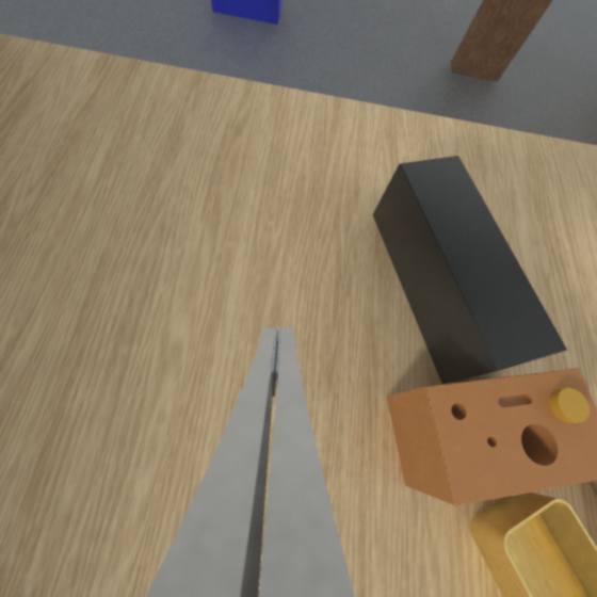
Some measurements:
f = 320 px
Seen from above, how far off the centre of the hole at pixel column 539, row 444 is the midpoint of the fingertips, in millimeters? About 174 millimetres
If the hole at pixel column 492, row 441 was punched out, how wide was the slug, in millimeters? About 6 millimetres
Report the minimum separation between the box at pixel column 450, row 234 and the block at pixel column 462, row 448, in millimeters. About 4 millimetres
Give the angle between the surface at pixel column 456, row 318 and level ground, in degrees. About 90 degrees
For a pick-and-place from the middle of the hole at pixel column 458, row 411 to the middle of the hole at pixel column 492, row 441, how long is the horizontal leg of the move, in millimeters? About 25 millimetres
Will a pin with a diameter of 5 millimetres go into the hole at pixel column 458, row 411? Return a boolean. True
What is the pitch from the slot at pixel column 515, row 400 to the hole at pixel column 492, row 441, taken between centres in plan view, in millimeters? About 33 millimetres
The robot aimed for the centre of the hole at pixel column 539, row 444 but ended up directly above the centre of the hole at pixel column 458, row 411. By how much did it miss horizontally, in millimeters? About 53 millimetres
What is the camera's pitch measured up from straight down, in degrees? About 23 degrees
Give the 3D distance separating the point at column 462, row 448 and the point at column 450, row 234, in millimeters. About 152 millimetres
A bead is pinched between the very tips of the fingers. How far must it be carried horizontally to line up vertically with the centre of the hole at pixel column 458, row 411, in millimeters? About 121 millimetres
